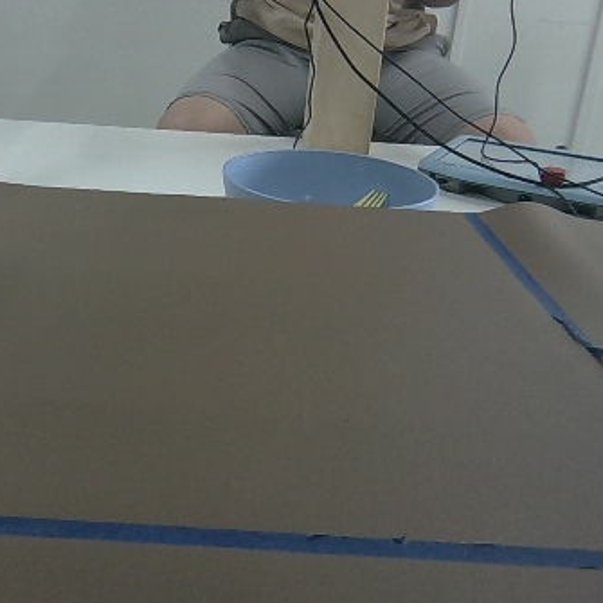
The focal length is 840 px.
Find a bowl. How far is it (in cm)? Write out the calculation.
Location: (274, 175)
Endpoints: (223, 172), (434, 182)
Size in pixels = √((434 − 223)² + (182 − 172)²) = 211 px
True size ≈ 19.7 cm
Depth = focal length × true size ÷ size in pixels = 840 × 19.7 ÷ 211 = 78.4 cm
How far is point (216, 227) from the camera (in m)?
0.600
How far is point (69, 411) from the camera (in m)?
0.366
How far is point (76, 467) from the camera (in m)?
0.329
